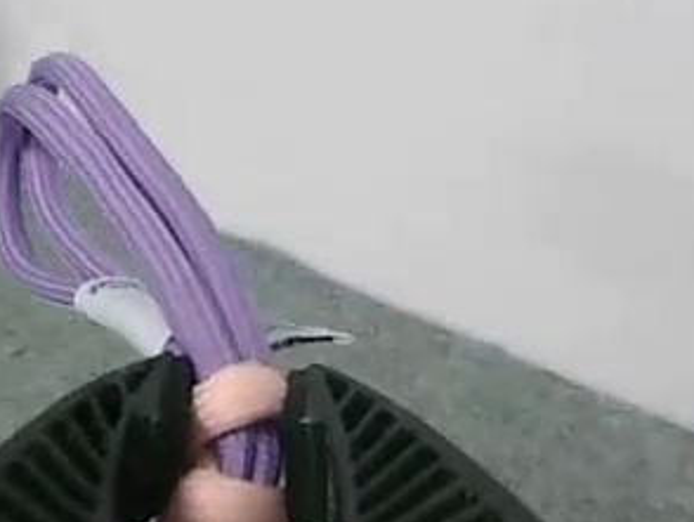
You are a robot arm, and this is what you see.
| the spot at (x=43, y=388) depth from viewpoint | 16.3 inches |
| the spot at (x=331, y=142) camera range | 17.2 inches |
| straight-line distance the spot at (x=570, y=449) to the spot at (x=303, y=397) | 11.8 inches |
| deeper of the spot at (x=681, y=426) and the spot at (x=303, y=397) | the spot at (x=681, y=426) |
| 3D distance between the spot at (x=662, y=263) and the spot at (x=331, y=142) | 5.4 inches |
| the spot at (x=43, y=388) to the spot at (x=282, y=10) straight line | 6.9 inches |
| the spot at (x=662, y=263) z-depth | 15.3 inches |
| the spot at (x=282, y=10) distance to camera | 16.3 inches |
